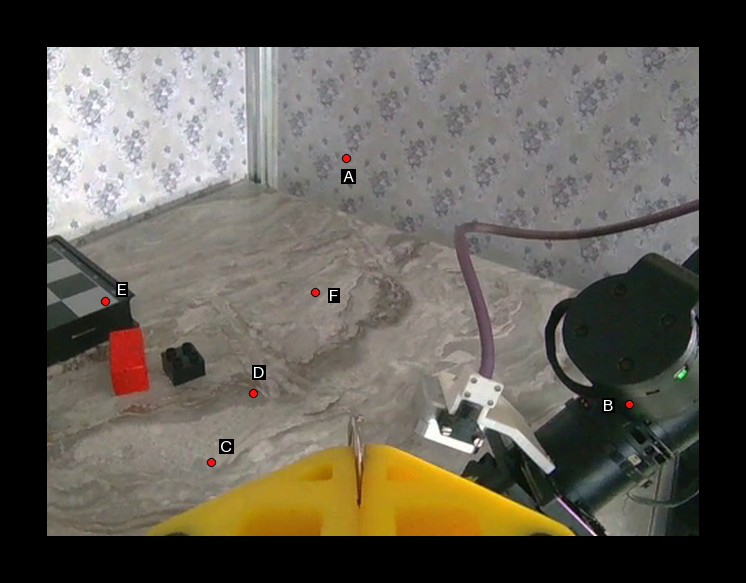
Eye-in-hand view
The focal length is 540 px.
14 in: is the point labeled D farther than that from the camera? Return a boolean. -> true
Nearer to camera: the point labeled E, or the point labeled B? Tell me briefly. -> The point labeled B, by the look of it.
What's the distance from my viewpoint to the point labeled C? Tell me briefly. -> It's roughly 17.0 in from the lens.
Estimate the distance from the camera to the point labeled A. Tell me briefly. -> About 36.3 in from the camera.
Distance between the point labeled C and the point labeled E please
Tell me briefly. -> Roughly 8.4 in.
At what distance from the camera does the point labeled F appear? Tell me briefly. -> About 25.9 in from the camera.
